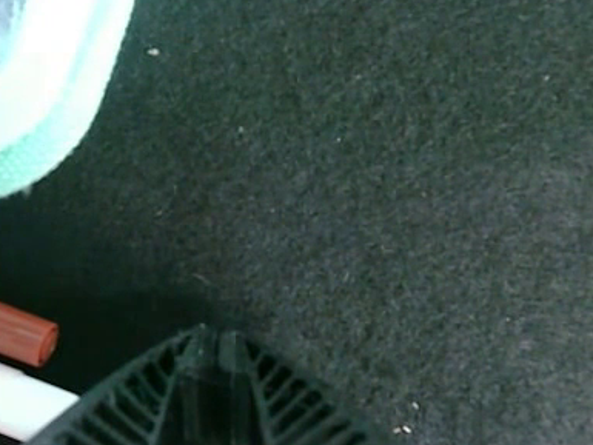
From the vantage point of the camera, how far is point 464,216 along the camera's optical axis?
162mm

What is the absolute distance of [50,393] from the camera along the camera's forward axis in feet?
0.461

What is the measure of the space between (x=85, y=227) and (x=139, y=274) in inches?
0.66

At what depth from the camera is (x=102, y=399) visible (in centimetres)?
10.8

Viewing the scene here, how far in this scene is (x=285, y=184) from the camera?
0.529ft

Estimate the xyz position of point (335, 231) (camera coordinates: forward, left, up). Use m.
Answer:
(0.160, -0.009, -0.002)

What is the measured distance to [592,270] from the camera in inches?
6.35

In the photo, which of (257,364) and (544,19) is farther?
(544,19)

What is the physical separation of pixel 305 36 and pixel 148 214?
0.056 m

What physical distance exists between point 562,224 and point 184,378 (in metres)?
0.095

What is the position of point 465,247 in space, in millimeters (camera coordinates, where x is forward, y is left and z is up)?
(161, -39, -6)

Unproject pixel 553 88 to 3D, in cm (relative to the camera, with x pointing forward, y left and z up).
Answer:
(16.6, -6.0, 3.1)

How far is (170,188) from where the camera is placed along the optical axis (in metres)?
0.160

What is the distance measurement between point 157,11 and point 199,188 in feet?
0.144

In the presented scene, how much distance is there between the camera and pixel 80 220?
0.519ft

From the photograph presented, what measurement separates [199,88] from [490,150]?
6.9cm

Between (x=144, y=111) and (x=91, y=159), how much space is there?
1.7 cm

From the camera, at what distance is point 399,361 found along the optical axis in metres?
0.156

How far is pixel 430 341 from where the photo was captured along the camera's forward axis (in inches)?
6.17
